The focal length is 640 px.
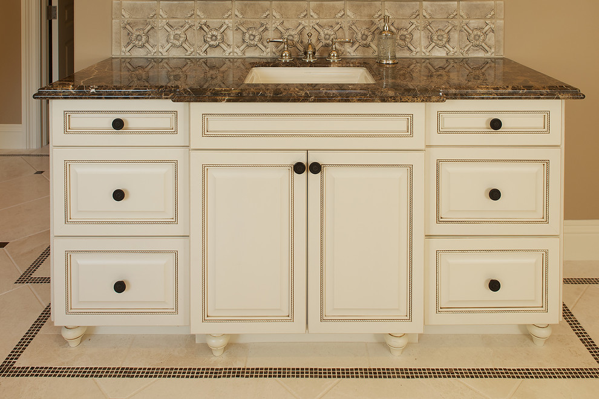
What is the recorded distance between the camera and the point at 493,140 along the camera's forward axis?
6.15 ft

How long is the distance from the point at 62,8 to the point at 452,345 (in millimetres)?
4017

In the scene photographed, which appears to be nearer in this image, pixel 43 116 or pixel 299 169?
pixel 299 169

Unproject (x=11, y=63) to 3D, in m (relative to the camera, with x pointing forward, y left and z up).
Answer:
(4.78, 2.15, 1.02)

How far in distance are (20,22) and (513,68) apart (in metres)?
3.81

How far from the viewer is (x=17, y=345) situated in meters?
2.07

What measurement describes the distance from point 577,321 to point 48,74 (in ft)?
13.3

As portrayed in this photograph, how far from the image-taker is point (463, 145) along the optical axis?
1.88 metres

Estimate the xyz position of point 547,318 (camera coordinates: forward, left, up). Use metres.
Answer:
(1.99, -0.78, -0.37)

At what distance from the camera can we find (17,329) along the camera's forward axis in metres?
2.18

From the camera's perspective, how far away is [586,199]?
2.67 meters

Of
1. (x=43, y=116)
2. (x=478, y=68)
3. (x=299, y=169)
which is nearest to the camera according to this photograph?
(x=299, y=169)

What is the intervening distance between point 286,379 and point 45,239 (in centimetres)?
164

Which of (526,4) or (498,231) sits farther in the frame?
(526,4)

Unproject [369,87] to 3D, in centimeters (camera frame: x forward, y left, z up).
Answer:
(181, -20, 32)

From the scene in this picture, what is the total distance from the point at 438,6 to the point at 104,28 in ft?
4.20

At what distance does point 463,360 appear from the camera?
6.49 ft

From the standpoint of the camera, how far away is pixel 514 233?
193 cm

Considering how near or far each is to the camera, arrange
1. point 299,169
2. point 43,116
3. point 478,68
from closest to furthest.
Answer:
point 299,169, point 478,68, point 43,116

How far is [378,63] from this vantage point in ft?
7.62

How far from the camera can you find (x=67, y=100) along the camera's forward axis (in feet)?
6.07

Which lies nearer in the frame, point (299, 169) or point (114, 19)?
point (299, 169)

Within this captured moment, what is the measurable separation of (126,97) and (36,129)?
3326mm
